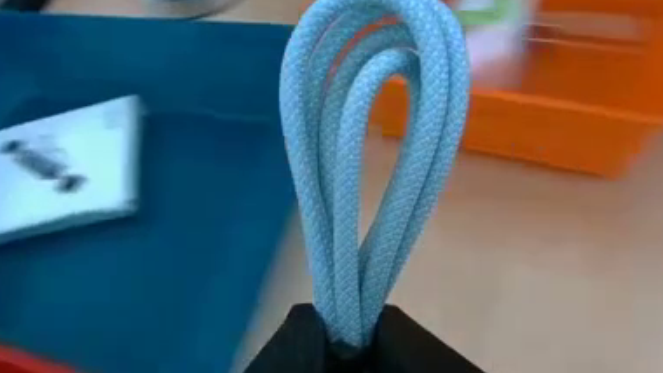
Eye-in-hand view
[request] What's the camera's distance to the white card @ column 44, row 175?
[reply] 32.4 centimetres
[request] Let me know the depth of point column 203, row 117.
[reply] 35.3 centimetres
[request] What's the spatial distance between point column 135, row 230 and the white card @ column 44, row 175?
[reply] 7.0 centimetres
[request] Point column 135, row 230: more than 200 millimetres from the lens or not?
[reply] yes
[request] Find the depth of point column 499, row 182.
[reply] 29.9 centimetres
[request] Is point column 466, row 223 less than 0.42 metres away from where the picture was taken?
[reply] yes
